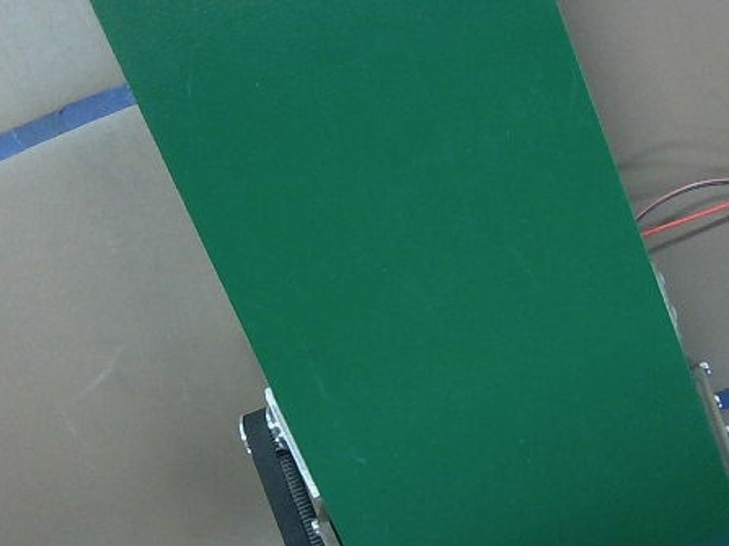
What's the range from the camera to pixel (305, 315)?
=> 28.3 centimeters
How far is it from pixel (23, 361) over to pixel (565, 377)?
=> 24.8 centimeters
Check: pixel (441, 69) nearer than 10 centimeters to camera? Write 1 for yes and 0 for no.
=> 0
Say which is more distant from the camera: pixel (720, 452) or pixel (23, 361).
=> pixel (23, 361)
